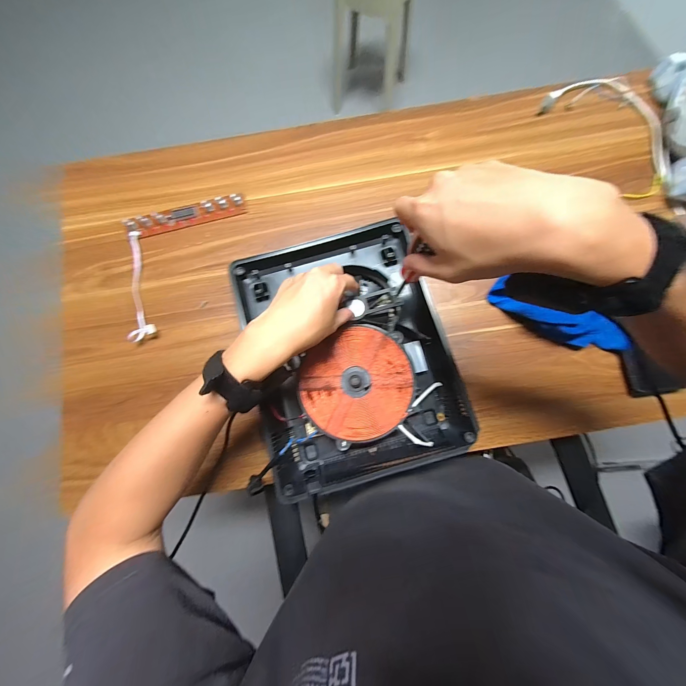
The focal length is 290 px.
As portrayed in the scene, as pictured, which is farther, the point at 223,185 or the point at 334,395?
the point at 223,185

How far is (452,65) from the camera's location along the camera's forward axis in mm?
1399

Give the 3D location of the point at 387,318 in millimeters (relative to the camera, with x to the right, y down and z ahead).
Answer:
(68, -37, 446)

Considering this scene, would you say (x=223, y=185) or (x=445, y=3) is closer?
(x=223, y=185)

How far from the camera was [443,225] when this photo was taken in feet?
0.685

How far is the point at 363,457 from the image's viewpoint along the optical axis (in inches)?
16.80

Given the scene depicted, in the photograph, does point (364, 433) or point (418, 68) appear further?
point (418, 68)

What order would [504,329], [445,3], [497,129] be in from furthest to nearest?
[445,3]
[497,129]
[504,329]

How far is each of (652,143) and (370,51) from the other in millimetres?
1333

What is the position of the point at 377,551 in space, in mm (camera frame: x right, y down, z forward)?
(38, 232, 324)

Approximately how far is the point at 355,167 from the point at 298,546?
2.202ft

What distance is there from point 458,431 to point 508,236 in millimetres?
296

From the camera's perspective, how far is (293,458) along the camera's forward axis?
0.430 meters

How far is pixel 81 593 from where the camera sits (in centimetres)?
23.4

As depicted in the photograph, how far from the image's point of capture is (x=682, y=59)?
0.496 m

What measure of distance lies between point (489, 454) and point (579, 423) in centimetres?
14.0

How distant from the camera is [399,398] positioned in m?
0.392

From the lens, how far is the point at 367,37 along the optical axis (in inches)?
51.10

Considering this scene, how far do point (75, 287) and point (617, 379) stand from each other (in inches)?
34.42

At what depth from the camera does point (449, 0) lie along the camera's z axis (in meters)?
1.265

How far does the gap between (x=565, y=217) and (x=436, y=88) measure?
182.5cm

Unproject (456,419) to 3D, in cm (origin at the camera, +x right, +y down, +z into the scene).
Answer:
(16.1, 10.9, 41.2)

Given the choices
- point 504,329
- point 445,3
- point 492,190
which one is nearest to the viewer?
point 492,190
